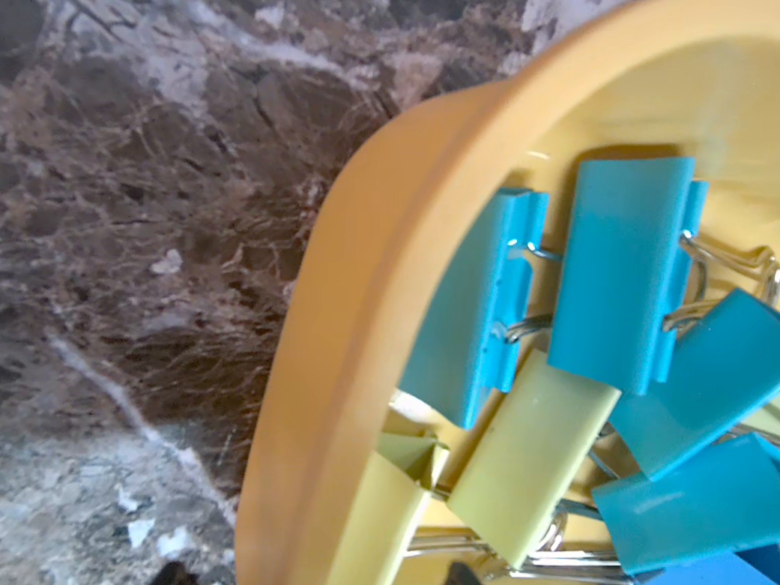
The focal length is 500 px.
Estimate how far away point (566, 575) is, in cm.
16.8
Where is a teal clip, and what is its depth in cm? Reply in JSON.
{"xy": [639, 202], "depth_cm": 11.2}
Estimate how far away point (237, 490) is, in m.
0.136
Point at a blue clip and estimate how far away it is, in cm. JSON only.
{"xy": [464, 355], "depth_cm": 11.3}
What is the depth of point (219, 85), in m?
0.104
